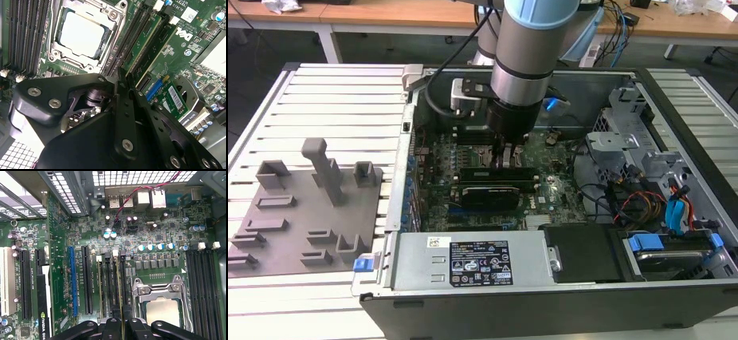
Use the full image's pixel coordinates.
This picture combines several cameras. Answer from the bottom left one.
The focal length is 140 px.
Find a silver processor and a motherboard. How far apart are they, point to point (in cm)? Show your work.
Silver processor: at (163, 310), depth ≈ 18.4 cm
Motherboard: at (159, 238), depth ≈ 19.6 cm
Difference in the image plane ≈ 9.7 cm
Depth difference = 19.6 - 18.4 = 1.2 cm
Total distance = sqrt(difference in the image plane^2 + depth difference^2) = sqrt(9.7^2 + 1.2^2) = 9.8 cm
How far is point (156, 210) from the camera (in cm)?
17.9
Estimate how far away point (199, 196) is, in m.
0.177
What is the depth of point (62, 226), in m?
0.156
